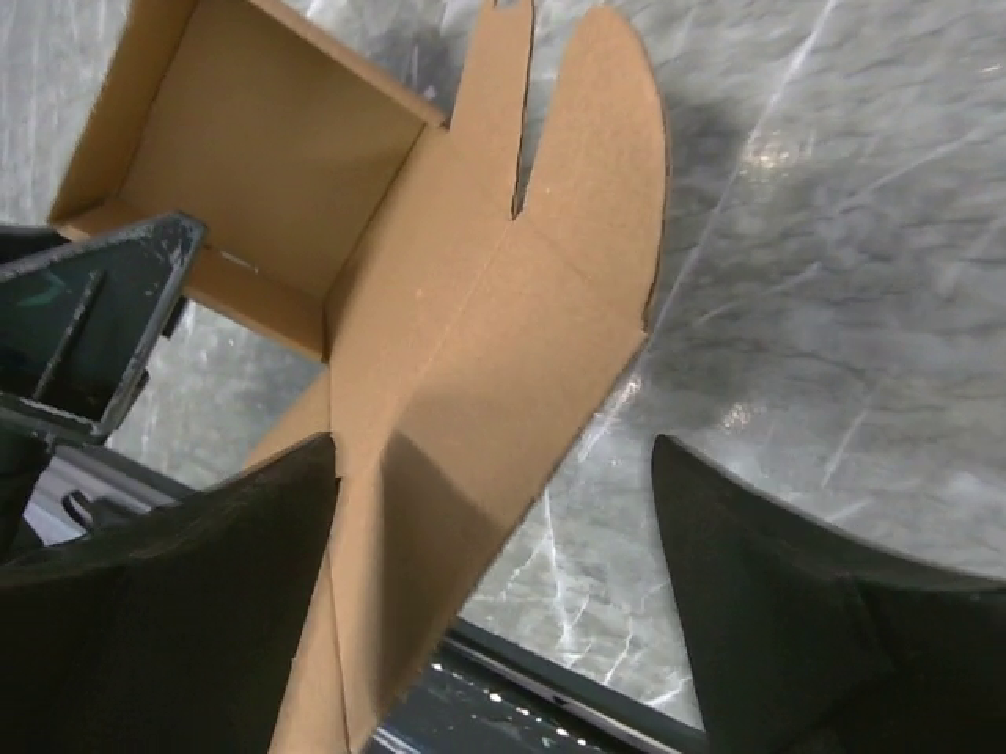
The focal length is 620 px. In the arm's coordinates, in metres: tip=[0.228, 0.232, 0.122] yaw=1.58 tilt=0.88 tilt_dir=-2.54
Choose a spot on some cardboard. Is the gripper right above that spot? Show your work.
Cardboard: at (200, 113)
Spot straight below the gripper: (663, 378)
Gap right in the picture ≈ -0.170 m
Gap up in the picture ≈ 0.105 m
Picture right, in the arm's axes = (cos(yaw), sin(yaw)) = (cos(1.58), sin(1.58)) = (-0.009, 1.000)
Picture up, in the arm's axes = (-sin(yaw), cos(yaw)) = (-1.000, -0.009)
Move = gap right · picture right + gap up · picture up = -0.170 · (-0.009, 1.000) + 0.105 · (-1.000, -0.009) = (-0.103, -0.171) m
Target = tip + move = (0.228, 0.232) + (-0.103, -0.171) = (0.125, 0.061) m
Length of the move = √((-0.103)² + (-0.171)²) = 0.200 m
Lined up (within 0.02 m)? 0.200 ≥ 0.02, so no
